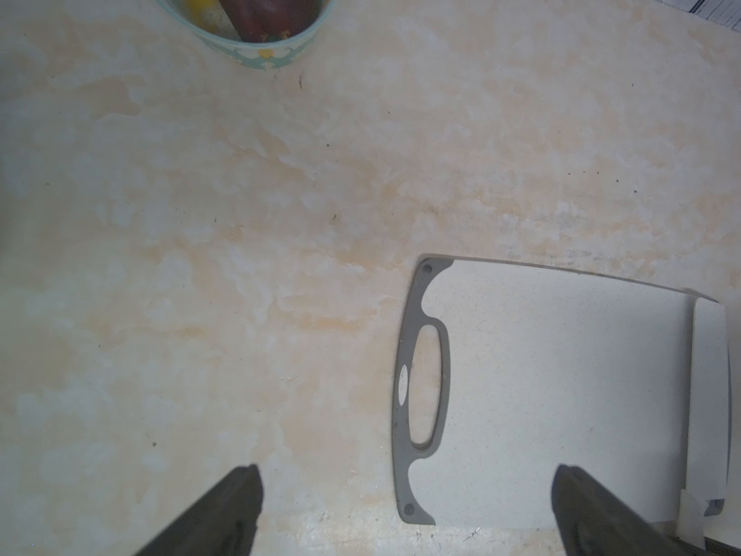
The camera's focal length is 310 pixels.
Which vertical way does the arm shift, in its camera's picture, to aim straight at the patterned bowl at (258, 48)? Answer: Up.
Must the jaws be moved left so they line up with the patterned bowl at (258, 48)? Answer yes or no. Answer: Yes.
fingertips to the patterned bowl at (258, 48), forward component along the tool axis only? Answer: Approximately 177 millimeters.
